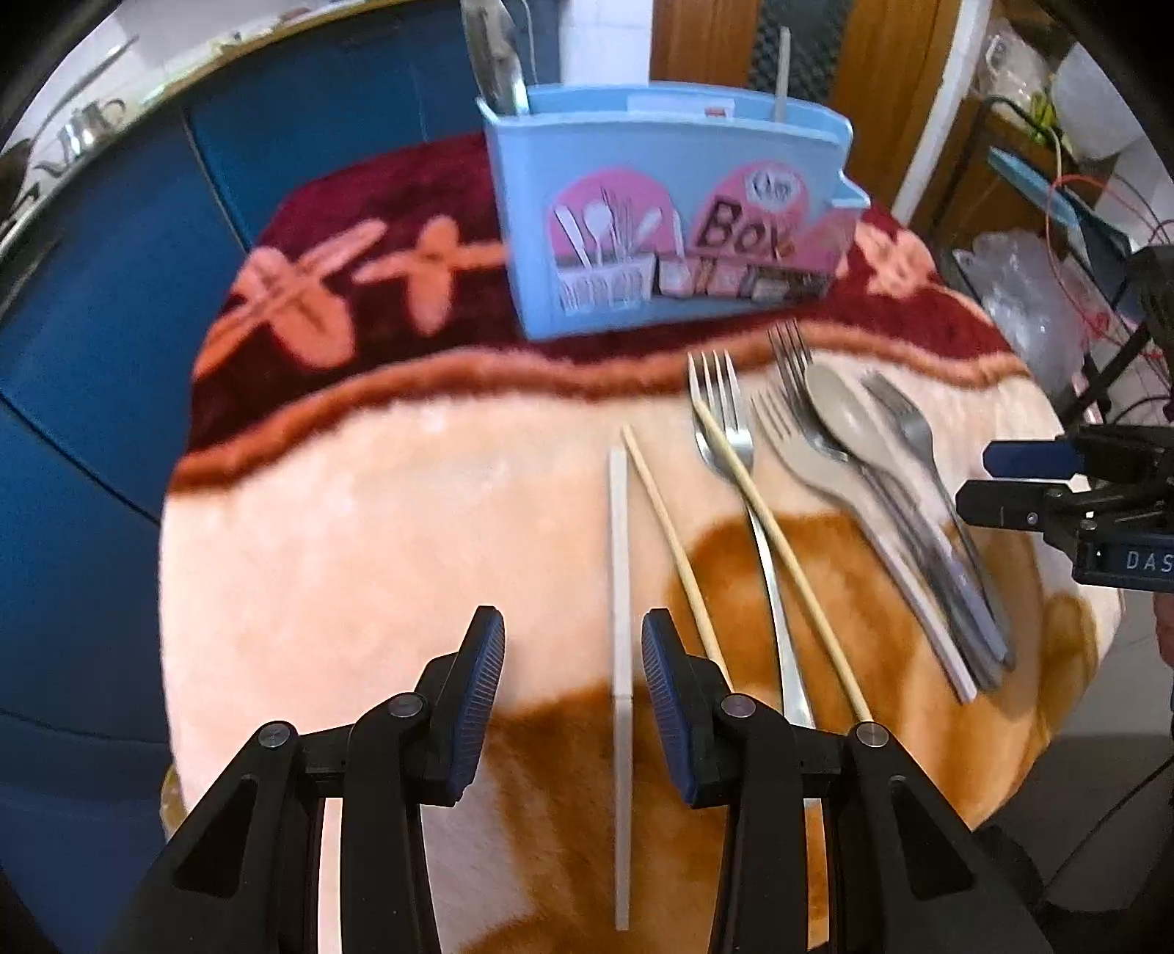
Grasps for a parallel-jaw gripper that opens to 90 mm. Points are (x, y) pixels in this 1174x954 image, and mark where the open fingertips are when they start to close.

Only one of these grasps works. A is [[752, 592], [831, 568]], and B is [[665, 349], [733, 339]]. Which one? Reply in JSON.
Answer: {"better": "A", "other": "misses"}

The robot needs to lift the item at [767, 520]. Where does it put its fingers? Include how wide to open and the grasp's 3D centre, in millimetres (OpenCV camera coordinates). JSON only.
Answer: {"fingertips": [[734, 543], [798, 522]], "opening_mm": 29, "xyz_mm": [71, 11, 159]}

